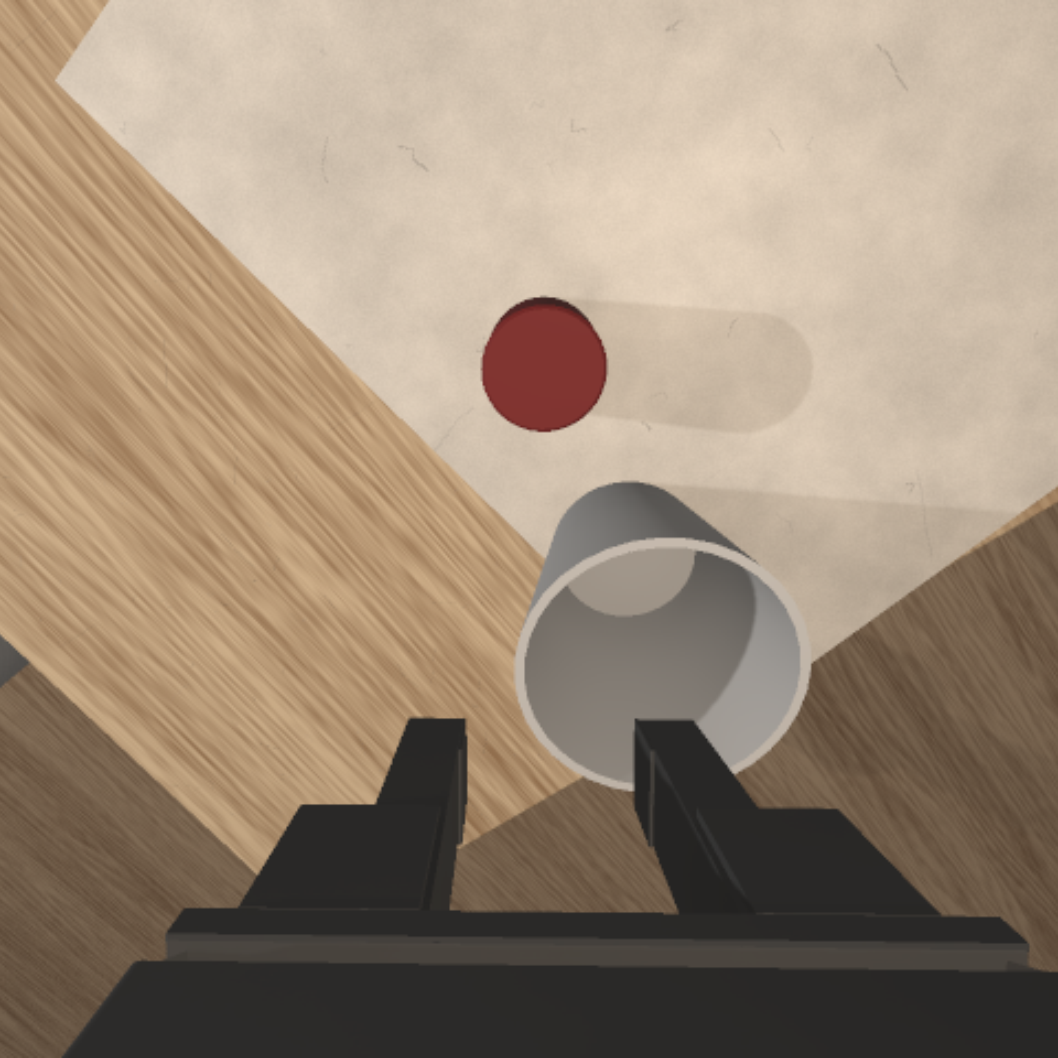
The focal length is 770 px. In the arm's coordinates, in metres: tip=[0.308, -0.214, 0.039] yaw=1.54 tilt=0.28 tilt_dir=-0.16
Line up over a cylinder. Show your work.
Cylinder: pixel (543, 364)
Where the gripper would land: (545, 594)
Offset right in the image ≈ -0.001 m
Offset up in the image ≈ 0.067 m
Image right, in the arm's axes = (cos(yaw), sin(yaw)) = (cos(1.54), sin(1.54)) = (0.031, 1.000)
Image up, in the arm's axes = (-sin(yaw), cos(yaw)) = (-1.000, 0.031)
Move = offset right × image right + offset up × image up = -0.001 × (0.031, 1.000) + 0.067 × (-1.000, 0.031) = (-0.067, 0.001) m
Target = tip + move = (0.308, -0.214) + (-0.067, 0.001) = (0.241, -0.213) m
Length of the move = √((-0.067)² + 0.001²) = 0.067 m
Lined up already (within 0.02 m)? 0.067 ≥ 0.02, so no
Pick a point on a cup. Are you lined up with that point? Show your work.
Cup: pixel (655, 635)
Where the gripper would land: (545, 594)
Offset right in the image ≈ 0.045 m
Offset up in the image ≈ -0.045 m
Image right, in the arm's axes = (cos(yaw), sin(yaw)) = (cos(1.54), sin(1.54)) = (0.031, 1.000)
Image up, in the arm's axes = (-sin(yaw), cos(yaw)) = (-1.000, 0.031)
Move = offset right × image right + offset up × image up = 0.045 × (0.031, 1.000) + (-0.045) × (-1.000, 0.031) = (0.046, 0.044) m
Target = tip + move = (0.308, -0.214) + (0.046, 0.044) = (0.354, -0.170) m
Length of the move = √(0.046² + 0.044²) = 0.064 m
Lined up (within 0.02 m)? 0.064 ≥ 0.02, so no
